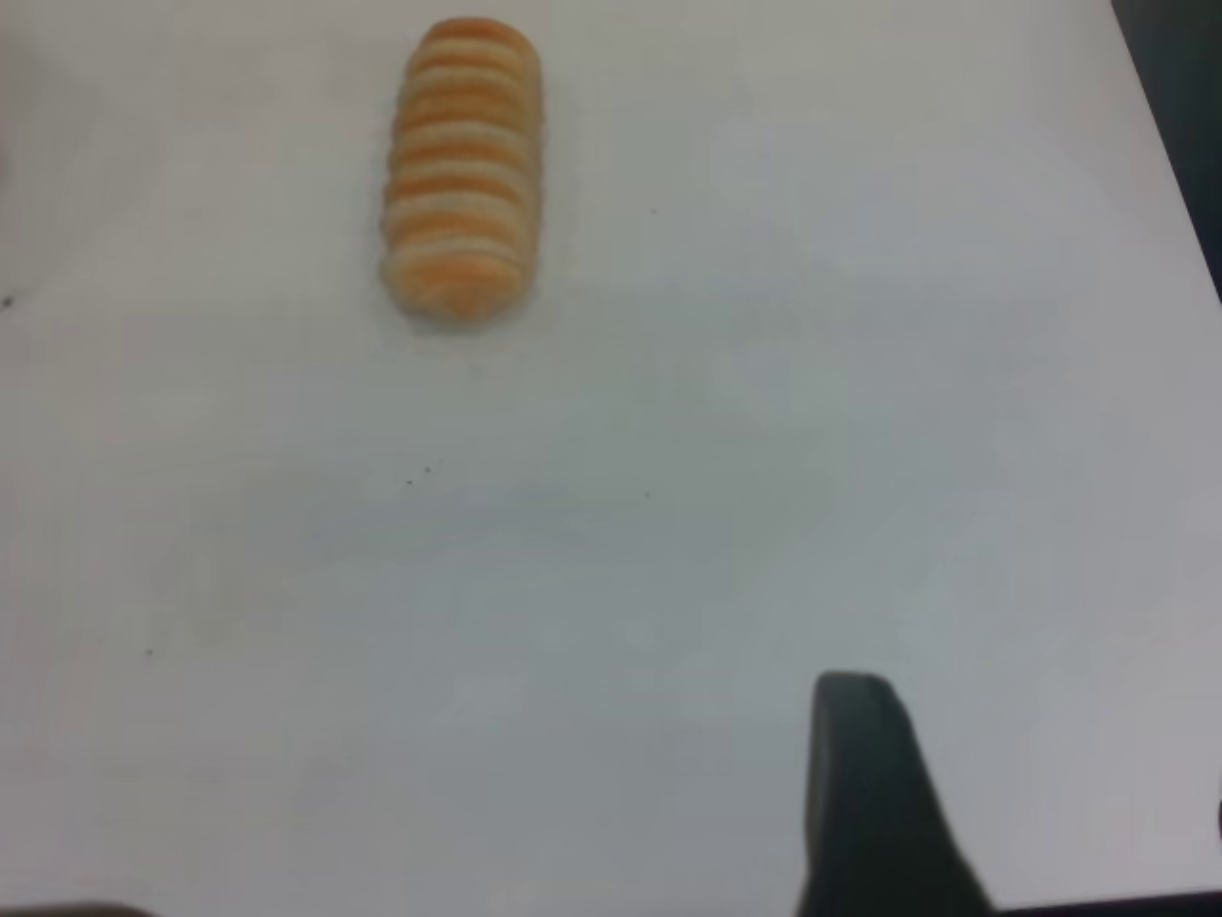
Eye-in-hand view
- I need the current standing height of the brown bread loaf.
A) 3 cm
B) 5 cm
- B
